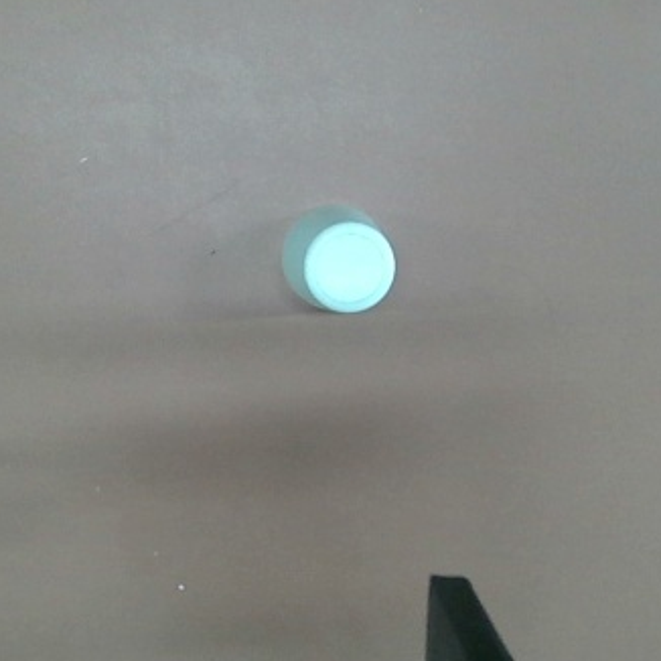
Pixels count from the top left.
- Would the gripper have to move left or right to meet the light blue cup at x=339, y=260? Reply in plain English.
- Going by the photo, right.
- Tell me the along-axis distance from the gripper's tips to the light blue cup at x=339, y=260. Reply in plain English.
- 12.8 inches or so.
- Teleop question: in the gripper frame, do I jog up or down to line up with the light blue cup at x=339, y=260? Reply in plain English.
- Move the gripper up.
